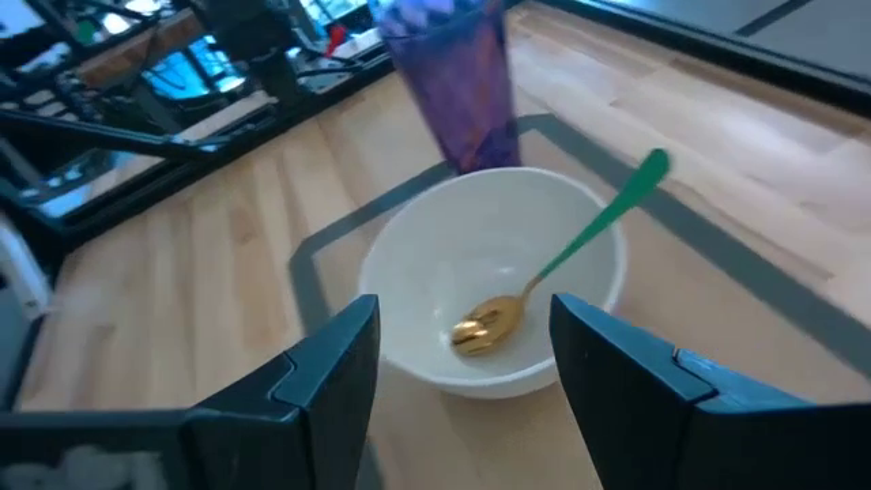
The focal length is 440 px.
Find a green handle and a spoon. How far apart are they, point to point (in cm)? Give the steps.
Green handle: at (648, 176), depth ≈ 21.7 cm
Spoon: at (491, 321), depth ≈ 27.5 cm
Offset in the image plane ≈ 10.8 cm
Depth offset = 27.5 − 21.7 = 5.8 cm
Straight-line distance = √(offset in the image plane² + depth offset²) = √(10.8² + 5.8²) = 12.3 cm
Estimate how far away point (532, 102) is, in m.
0.458
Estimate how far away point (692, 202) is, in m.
0.315
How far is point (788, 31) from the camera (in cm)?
161.4
